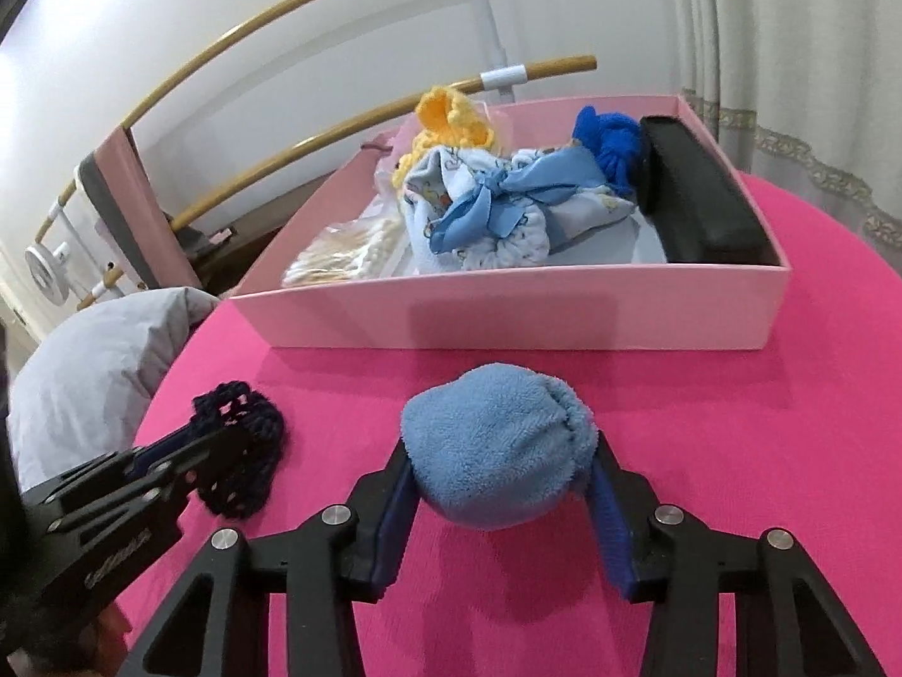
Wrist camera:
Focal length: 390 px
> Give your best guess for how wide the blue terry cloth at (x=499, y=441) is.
0.05 m
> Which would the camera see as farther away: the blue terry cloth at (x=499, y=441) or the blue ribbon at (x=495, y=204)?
the blue ribbon
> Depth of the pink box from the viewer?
0.15 m
